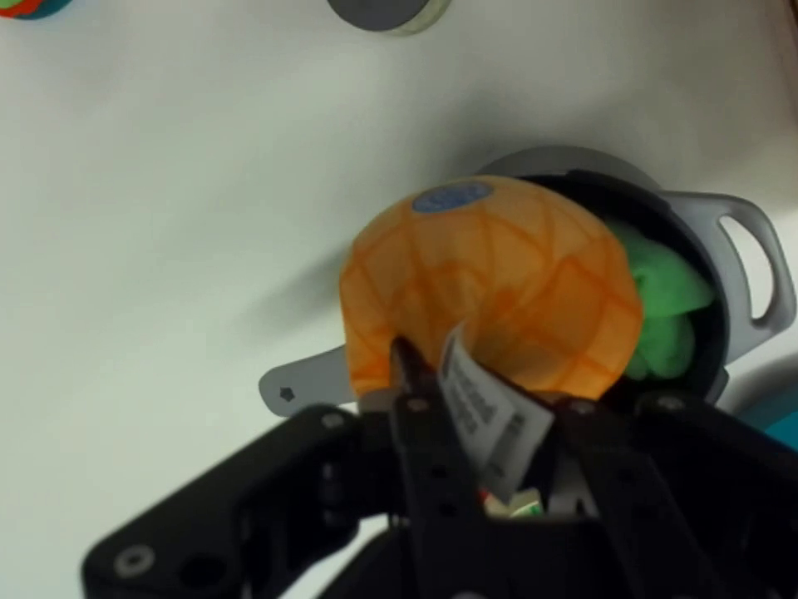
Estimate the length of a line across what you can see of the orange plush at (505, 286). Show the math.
Physical size ≈ 8.2 cm
Endpoints: (340, 285), (635, 288)
Apparent size = √((635 − 340)² + (288 − 285)²) = 295 px
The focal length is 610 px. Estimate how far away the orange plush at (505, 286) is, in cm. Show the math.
Depth = focal length × physical size / apparent size = 610 × 8.2 / 295 = 17.0 cm
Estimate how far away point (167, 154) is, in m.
0.33
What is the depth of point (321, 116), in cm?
29.8
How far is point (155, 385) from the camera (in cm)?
39.1
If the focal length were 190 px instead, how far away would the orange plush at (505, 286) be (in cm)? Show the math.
Depth = focal length × physical size / apparent size = 190 × 8.2 / 295 = 5.3 cm
